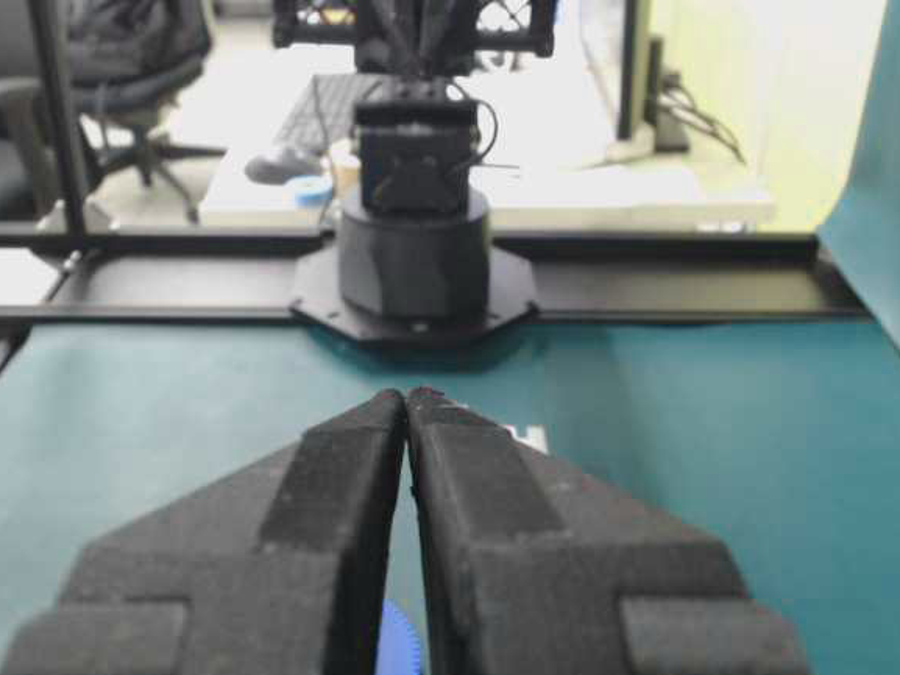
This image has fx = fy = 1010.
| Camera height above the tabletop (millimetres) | 380 |
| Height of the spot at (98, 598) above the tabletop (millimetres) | 334 |
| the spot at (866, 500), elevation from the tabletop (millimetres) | 0 |
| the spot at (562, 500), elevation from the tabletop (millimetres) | 329 |
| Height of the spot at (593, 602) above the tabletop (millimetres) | 334 |
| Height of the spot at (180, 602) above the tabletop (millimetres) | 334 |
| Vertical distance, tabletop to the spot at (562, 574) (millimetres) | 334 |
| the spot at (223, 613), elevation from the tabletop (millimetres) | 334 |
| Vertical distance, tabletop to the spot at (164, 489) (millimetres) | 0 |
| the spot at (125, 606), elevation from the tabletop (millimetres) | 334 |
